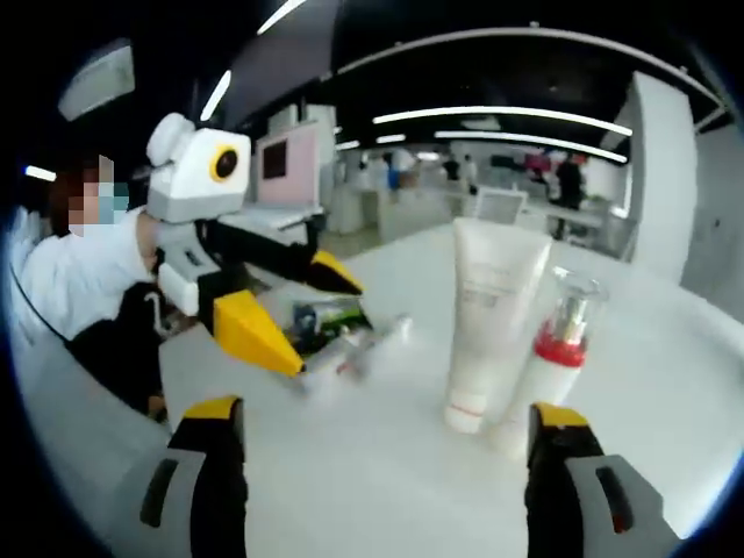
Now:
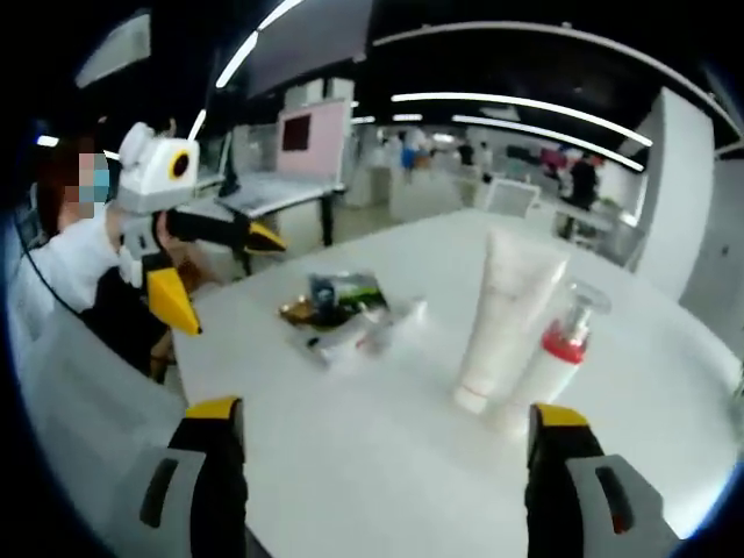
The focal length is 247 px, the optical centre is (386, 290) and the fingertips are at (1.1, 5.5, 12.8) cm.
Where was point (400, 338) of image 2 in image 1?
[384, 359]
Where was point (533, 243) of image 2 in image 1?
[509, 232]
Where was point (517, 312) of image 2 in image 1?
[501, 314]
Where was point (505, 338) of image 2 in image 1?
[491, 346]
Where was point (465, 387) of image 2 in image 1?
[455, 406]
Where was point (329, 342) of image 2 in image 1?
[308, 369]
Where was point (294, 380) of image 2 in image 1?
[275, 412]
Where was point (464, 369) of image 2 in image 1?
[451, 385]
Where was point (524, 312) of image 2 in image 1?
[509, 312]
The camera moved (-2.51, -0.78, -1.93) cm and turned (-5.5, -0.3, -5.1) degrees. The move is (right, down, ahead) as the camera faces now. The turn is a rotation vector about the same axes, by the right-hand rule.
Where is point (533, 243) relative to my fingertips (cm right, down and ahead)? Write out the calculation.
In image 1: (509, 232)
Lens distortion: too large to triangulate
Estimated depth ≈ 14.6 cm
Right of the camera ≈ 10.0 cm
Down from the camera ≈ -3.2 cm
From the fingertips = (right, down, depth) - fingertips = (10.0, -3.2, 14.6) - (1.1, 5.5, 12.8) = (8.9, -8.7, 1.8) cm
Would closing now pinch that exact spot? no
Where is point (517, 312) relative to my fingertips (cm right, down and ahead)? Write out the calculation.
In image 1: (501, 314)
Lens distortion: too large to triangulate
Estimated depth ≈ 16.4 cm
Right of the camera ≈ 9.7 cm
Down from the camera ≈ 1.6 cm
From the fingertips = (right, down, depth) - fingertips = (9.7, 1.6, 16.4) - (1.1, 5.5, 12.8) = (8.6, -3.9, 3.6) cm
Would closing now pinch that exact spot? no
